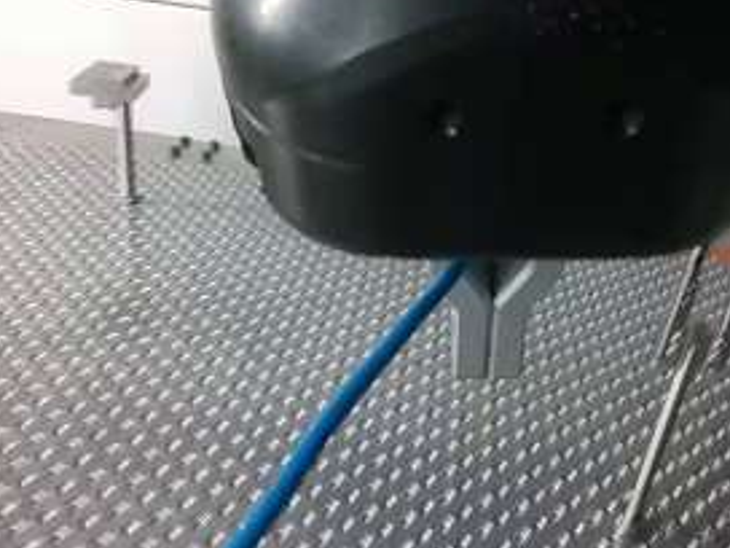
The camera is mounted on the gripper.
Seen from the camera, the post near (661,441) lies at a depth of 390 mm.
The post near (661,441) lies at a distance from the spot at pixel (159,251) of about 401 mm.
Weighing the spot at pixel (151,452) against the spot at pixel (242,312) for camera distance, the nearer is the spot at pixel (151,452).
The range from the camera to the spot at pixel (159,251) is 635 mm.
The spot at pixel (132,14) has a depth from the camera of 1244 mm.
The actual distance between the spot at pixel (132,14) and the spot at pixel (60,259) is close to 741 mm.
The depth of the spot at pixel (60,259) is 610 mm.
